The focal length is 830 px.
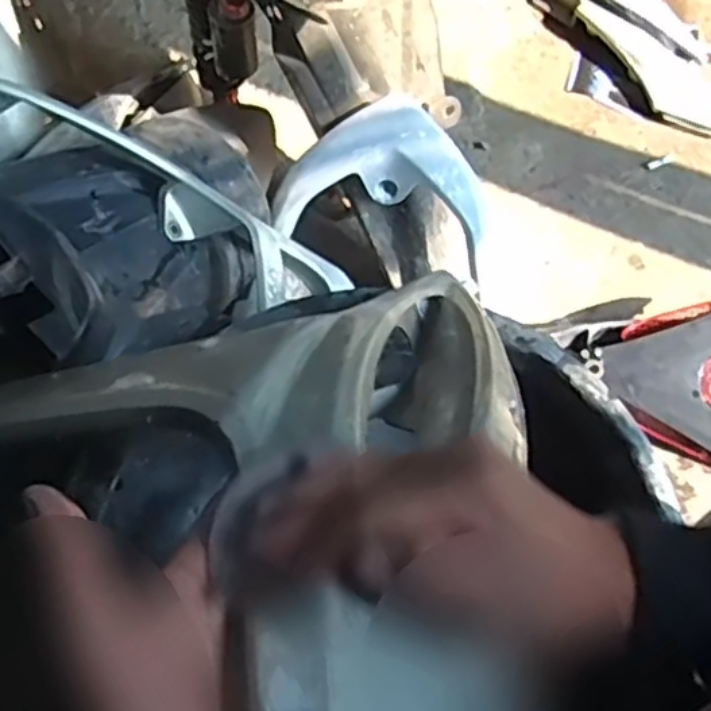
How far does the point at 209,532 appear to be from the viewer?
0.354 meters

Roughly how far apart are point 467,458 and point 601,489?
411 millimetres

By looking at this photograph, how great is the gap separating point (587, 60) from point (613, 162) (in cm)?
17.1

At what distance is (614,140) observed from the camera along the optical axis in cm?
115.3

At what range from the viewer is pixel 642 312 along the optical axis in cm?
103.7

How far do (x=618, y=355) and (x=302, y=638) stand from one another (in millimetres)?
651

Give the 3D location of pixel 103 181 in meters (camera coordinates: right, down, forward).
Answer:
(-0.249, -0.172, 0.811)

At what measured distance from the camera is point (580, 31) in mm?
1214

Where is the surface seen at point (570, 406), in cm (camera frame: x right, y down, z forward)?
(18.1, 4.2, 70.8)

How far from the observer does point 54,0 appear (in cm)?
120.2

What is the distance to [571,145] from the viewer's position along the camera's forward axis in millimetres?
1152

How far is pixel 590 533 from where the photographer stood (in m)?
0.333

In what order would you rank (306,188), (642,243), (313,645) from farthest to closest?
(642,243) → (306,188) → (313,645)

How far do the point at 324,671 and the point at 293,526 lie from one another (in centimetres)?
5.7

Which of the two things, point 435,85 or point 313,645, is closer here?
point 313,645

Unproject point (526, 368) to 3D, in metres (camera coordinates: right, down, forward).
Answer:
(0.148, 0.011, 0.721)

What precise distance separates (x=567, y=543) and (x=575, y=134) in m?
0.961

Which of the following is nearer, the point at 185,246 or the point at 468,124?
the point at 185,246

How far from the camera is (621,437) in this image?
69.0 cm

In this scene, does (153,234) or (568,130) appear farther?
(568,130)

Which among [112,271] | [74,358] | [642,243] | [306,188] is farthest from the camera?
[642,243]

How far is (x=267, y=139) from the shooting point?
3.234 ft

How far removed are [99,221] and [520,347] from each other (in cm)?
40.7
